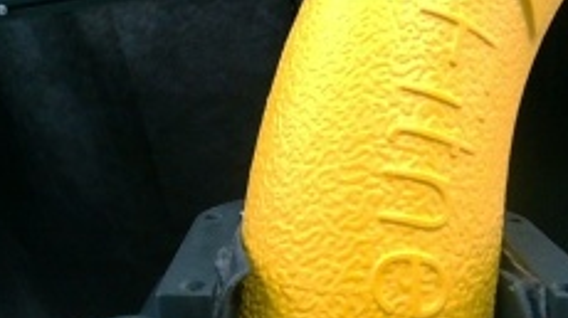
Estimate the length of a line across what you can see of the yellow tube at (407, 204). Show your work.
Real size ≈ 3.9 cm
Edge pixels: (252, 169), (500, 226)
Size in pixels = √((500 - 252)² + (226 - 169)²) = 254 px
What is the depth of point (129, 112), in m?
1.149
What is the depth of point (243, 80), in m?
1.153
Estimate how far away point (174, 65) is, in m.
1.117
